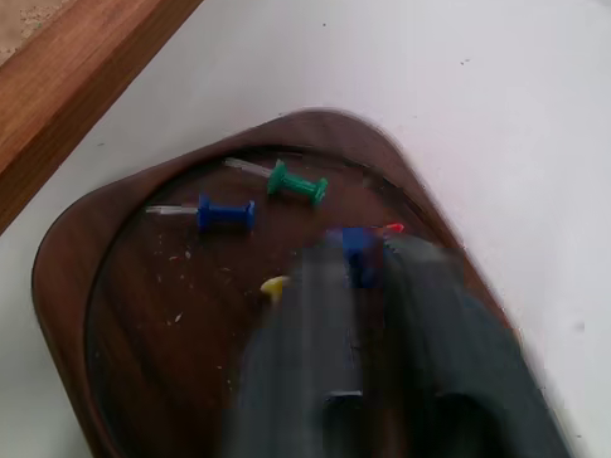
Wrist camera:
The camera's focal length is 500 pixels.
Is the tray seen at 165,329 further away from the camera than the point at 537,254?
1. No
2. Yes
1
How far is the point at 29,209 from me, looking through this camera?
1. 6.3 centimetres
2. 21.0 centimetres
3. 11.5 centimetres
3
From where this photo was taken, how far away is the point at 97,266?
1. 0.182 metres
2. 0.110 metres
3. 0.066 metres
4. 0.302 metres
2
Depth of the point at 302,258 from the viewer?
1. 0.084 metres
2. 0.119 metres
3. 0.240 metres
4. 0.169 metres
1
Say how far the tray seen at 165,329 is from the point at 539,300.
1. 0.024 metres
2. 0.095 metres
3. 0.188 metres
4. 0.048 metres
2
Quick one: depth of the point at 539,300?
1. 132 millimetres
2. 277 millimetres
1
